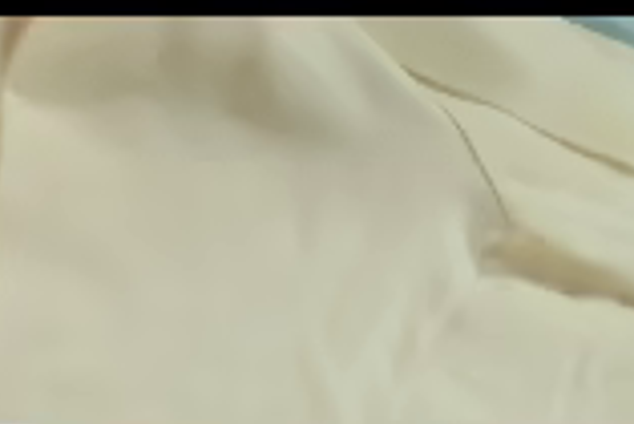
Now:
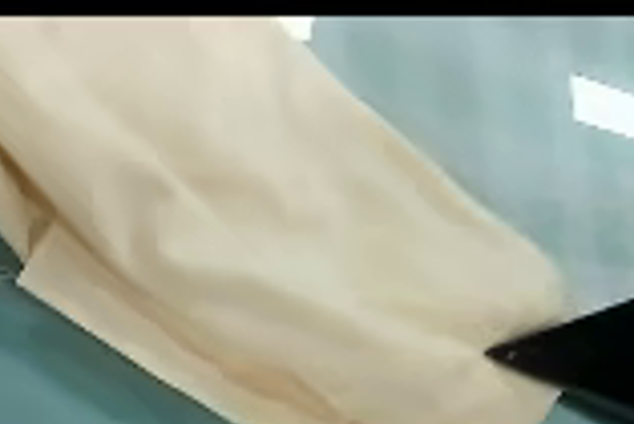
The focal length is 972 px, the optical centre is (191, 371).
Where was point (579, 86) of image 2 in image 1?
out of view
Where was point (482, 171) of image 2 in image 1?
out of view
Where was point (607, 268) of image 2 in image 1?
out of view
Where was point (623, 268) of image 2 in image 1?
out of view
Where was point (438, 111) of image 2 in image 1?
out of view
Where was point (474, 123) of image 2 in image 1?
out of view
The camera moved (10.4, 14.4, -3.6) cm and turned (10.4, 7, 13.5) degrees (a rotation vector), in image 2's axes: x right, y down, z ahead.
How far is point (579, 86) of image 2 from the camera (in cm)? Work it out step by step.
Same point in image 1: out of view, so can't triangulate
Estimated depth ≈ 69.3 cm
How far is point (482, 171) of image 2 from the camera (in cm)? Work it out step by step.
Same point in image 1: out of view, so can't triangulate
Estimated depth ≈ 60.5 cm
